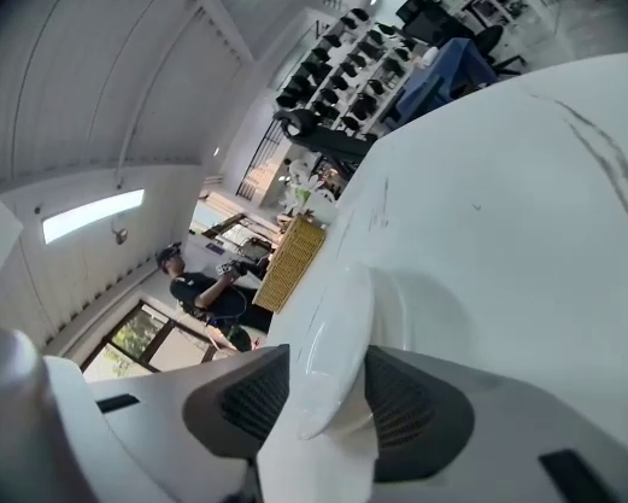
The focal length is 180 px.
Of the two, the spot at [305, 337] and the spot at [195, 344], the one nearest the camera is the spot at [305, 337].
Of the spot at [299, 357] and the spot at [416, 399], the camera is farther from the spot at [299, 357].
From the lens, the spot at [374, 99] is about 2025 mm away.
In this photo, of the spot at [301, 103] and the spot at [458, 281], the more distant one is the spot at [301, 103].
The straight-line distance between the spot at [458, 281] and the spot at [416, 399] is 81 mm.
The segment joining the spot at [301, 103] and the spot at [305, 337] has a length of 2864 mm.
